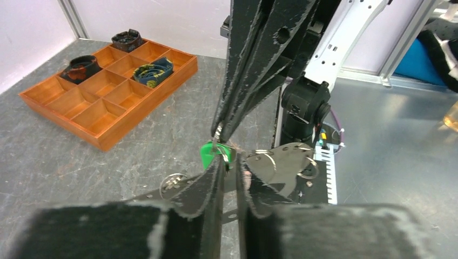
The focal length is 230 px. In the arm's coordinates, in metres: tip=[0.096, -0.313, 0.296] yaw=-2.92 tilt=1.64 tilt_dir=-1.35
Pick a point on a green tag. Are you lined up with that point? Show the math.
Green tag: at (207, 154)
Spot straight below the gripper: below the picture
Gap right in the picture ≈ -0.016 m
Gap up in the picture ≈ 0.016 m
Picture right, in the arm's axes = (cos(yaw), sin(yaw)) = (cos(-2.92), sin(-2.92)) = (-0.976, -0.220)
Picture up, in the arm's axes = (-sin(yaw), cos(yaw)) = (0.220, -0.976)
Move = gap right × picture right + gap up × picture up = -0.016 × (-0.976, -0.220) + 0.016 × (0.220, -0.976) = (0.019, -0.012) m
Goal = tip + move = (0.096, -0.313) + (0.019, -0.012) = (0.115, -0.325) m
Length of the move = √(0.019² + (-0.012)²) = 0.022 m
Lined up (within 0.02 m)? 0.022 ≥ 0.02, so no
